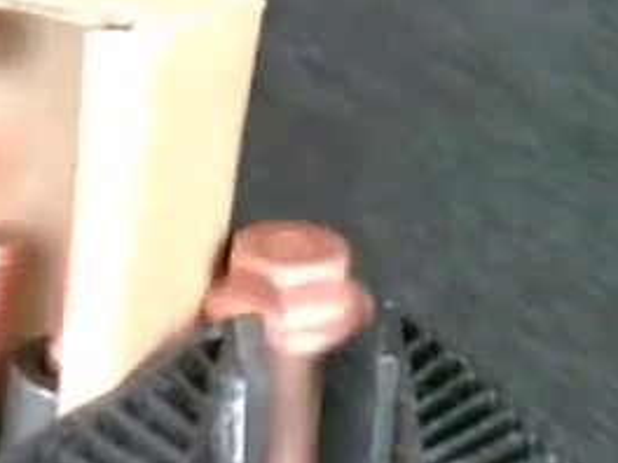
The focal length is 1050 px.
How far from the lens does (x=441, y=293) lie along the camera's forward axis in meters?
0.15

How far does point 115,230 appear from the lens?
11.6cm

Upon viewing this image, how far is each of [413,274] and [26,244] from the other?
5.5 centimetres

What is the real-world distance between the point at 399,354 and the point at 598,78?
0.152 ft

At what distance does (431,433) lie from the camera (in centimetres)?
10.5

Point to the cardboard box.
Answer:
[150, 160]

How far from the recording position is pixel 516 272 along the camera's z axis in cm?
14.8

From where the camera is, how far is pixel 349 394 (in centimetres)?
15.7

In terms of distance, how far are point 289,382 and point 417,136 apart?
37 millimetres

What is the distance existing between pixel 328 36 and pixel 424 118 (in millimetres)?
17

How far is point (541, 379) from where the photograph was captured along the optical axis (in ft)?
0.50

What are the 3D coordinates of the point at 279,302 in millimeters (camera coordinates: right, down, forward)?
(-4, 9, 133)

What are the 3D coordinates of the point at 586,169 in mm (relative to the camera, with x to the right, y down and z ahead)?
(37, -8, 141)

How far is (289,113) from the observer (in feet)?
0.47

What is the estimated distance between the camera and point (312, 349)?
0.446 ft
